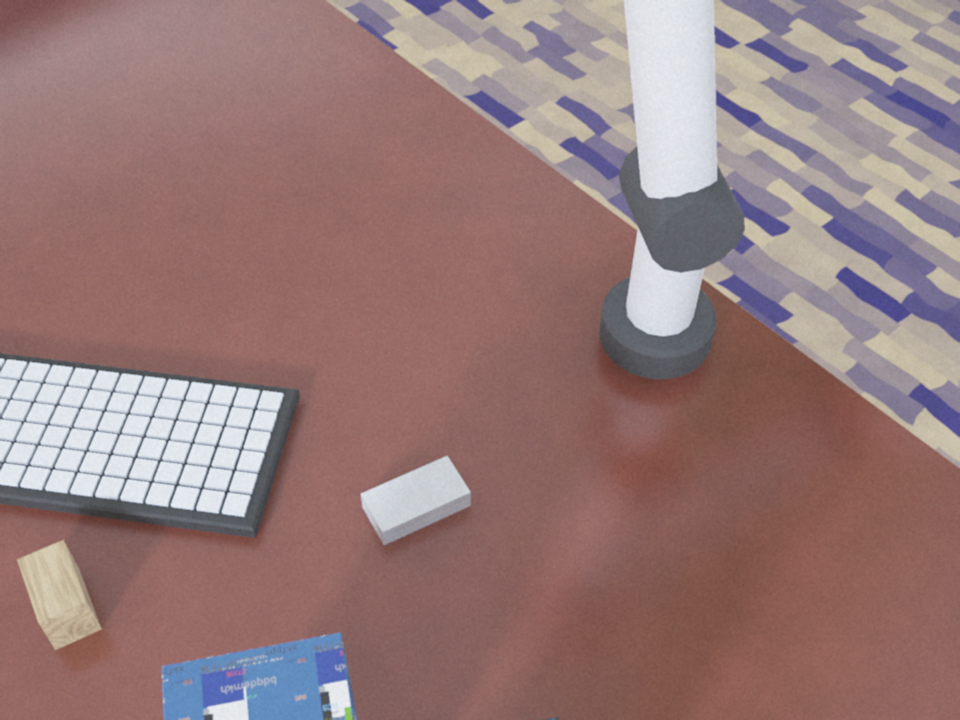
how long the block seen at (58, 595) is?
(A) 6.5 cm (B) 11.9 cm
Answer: A
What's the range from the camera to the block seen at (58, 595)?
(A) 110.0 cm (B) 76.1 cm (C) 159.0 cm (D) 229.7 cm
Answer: B
